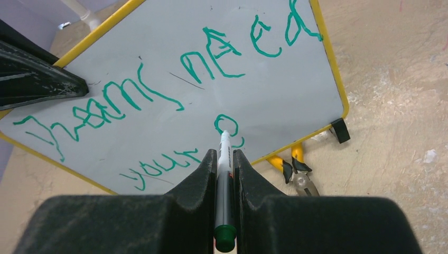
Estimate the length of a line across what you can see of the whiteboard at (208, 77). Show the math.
Physical size ~ 29.8 cm
Endpoints: (22, 143), (327, 36)
Size in pixels = sqrt((327 - 22)**2 + (143 - 36)**2) = 323 px
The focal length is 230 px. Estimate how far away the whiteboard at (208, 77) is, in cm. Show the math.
Distance from the camera = focal length * physical size / size in pixels = 230 * 29.8 / 323 = 21.2 cm
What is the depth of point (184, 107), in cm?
21.6
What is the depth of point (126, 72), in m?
0.187
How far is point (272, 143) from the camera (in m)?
0.262
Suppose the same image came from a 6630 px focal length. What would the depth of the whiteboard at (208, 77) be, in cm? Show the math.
Distance from the camera = focal length * physical size / size in pixels = 6630 * 29.8 / 323 = 611.7 cm
